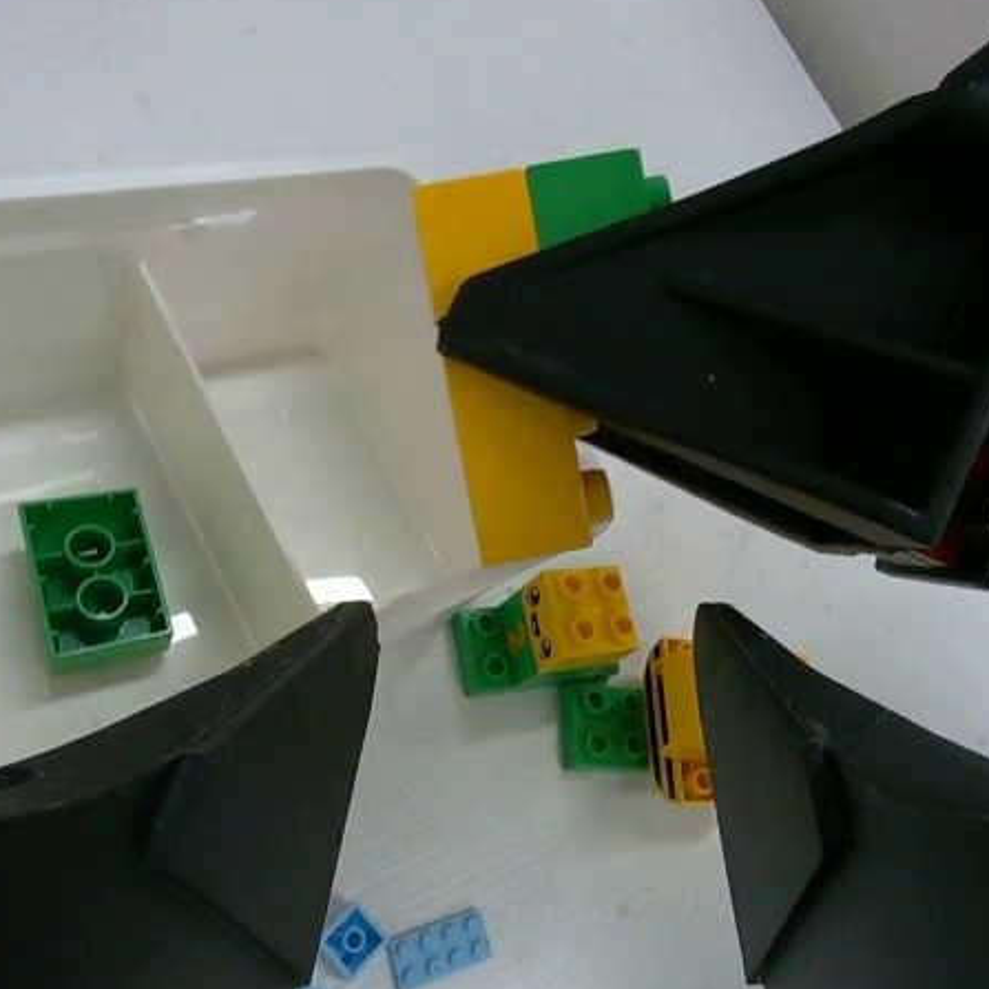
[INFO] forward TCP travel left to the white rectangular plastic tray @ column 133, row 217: 13 centimetres
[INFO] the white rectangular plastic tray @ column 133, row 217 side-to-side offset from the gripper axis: Left by 12 centimetres
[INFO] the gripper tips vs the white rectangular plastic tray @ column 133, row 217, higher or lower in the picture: Lower
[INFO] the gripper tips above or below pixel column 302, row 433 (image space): Below
